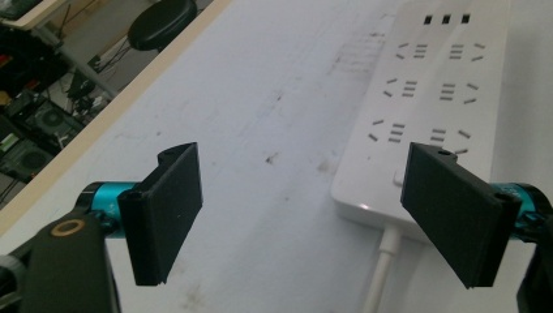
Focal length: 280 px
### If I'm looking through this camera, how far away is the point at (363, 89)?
26.6 centimetres.

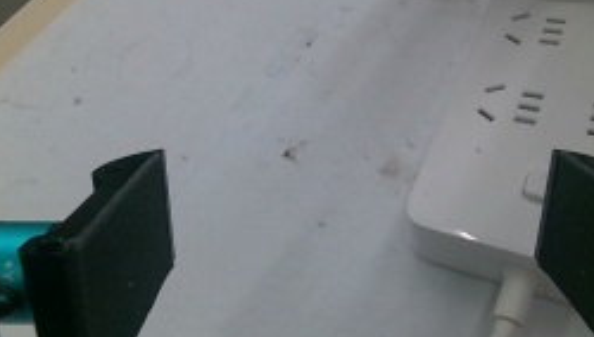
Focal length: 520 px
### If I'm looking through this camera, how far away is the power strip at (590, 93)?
19.0 centimetres.

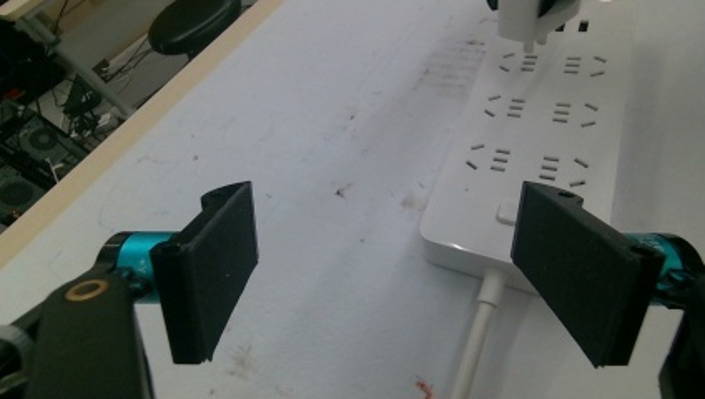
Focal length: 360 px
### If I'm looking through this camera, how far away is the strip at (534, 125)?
21.1 centimetres.

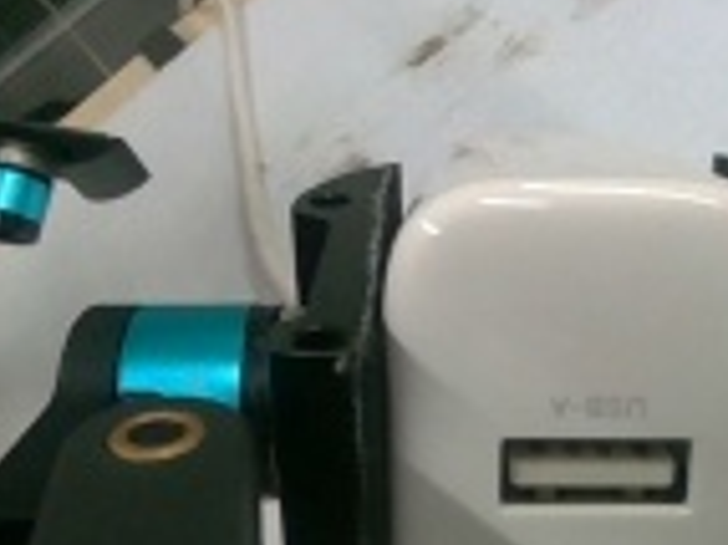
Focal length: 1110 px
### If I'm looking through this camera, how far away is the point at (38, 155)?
25.0 centimetres.

